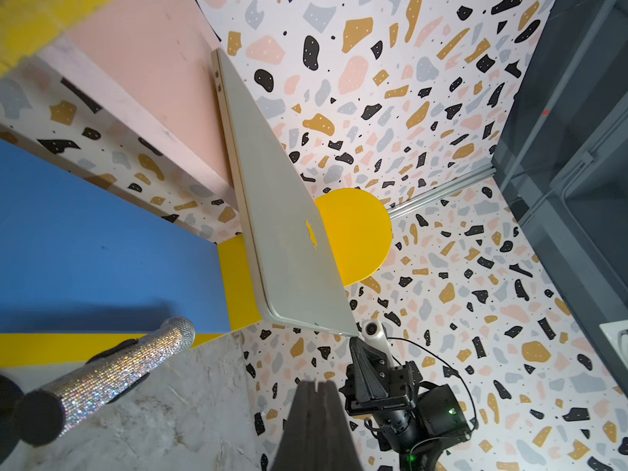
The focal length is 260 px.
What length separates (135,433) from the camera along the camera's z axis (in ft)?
1.45

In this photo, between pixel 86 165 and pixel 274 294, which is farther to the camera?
pixel 86 165

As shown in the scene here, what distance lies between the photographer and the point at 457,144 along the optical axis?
693 mm

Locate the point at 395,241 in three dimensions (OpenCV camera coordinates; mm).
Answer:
(269, 23, 862)

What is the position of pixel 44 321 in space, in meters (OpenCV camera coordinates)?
(-0.278, 0.083, 0.277)

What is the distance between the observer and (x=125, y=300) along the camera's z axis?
14.40 inches

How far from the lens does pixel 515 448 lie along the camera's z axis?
0.62 metres

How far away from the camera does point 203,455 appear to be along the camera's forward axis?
54.7cm

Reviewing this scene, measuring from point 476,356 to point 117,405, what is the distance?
0.82 metres

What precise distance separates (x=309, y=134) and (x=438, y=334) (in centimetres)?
62.9

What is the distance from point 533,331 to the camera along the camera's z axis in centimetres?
69.2

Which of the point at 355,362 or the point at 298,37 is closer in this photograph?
the point at 355,362

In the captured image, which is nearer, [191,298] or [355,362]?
[355,362]

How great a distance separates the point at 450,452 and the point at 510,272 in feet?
1.59

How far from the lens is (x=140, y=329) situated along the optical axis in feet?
1.22

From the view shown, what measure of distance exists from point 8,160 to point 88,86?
323 millimetres

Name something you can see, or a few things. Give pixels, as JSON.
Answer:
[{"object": "laptop lid", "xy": [286, 228]}]

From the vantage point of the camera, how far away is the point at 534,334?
690 mm
